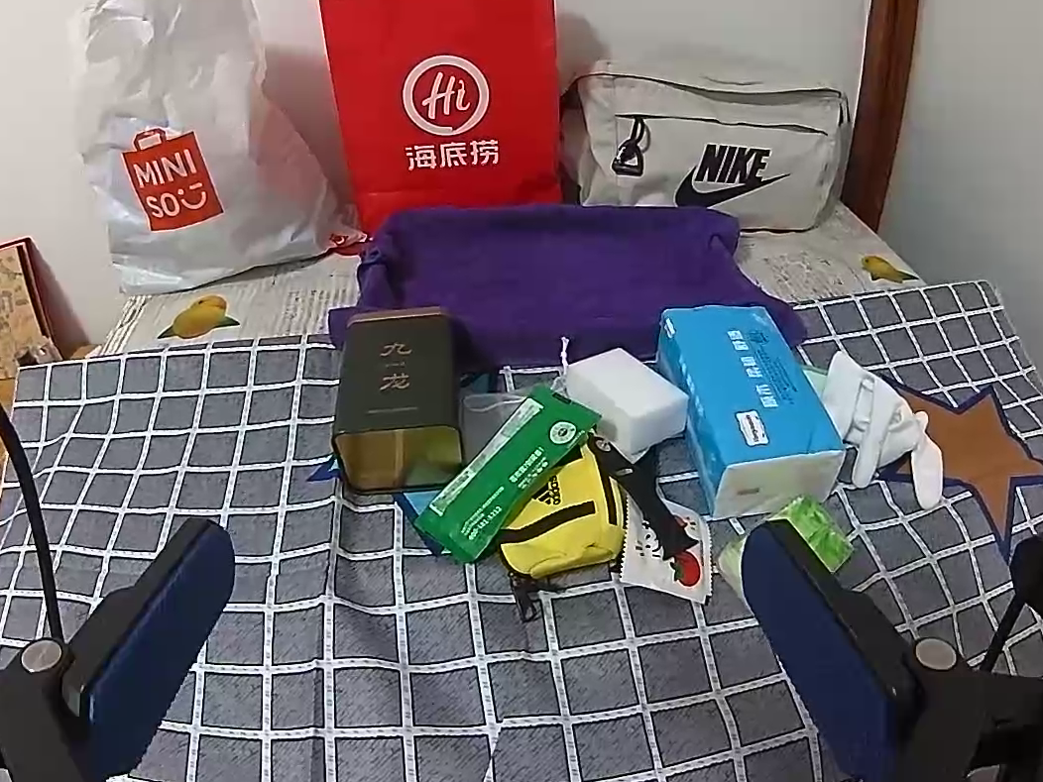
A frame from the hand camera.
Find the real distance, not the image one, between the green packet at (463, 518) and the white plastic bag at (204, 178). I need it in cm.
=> 39.1
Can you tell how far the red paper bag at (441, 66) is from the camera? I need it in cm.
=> 55.1
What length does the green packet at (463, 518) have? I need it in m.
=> 0.123
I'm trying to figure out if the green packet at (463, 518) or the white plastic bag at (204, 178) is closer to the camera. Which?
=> green packet
